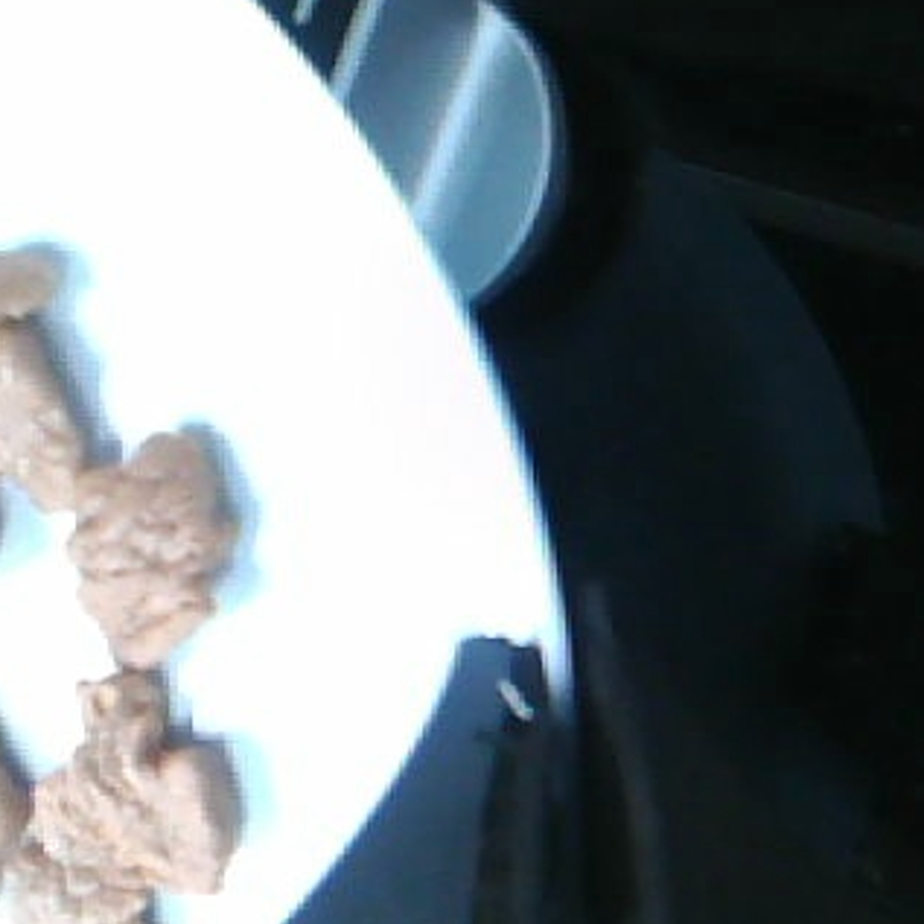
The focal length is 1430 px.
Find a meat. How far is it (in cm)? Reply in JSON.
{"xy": [150, 543], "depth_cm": 14.1}
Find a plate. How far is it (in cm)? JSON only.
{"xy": [129, 120], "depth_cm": 13.6}
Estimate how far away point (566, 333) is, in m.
0.174
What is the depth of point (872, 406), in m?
0.157
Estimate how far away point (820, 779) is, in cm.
15.7
